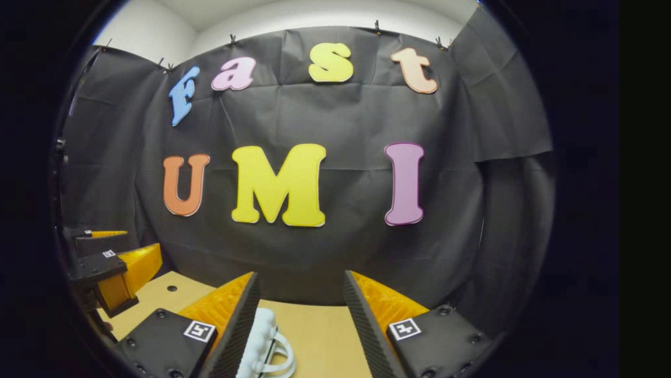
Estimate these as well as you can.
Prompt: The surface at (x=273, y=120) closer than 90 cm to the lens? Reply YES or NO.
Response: YES.

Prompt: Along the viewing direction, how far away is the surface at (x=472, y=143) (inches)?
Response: 28.8 in.

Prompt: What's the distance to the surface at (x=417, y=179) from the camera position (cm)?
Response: 72.8 cm.

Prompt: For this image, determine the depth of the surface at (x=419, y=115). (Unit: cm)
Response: 72.9 cm.

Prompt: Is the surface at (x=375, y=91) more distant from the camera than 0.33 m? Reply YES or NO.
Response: YES.

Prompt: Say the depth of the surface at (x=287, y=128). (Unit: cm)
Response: 73.0 cm.

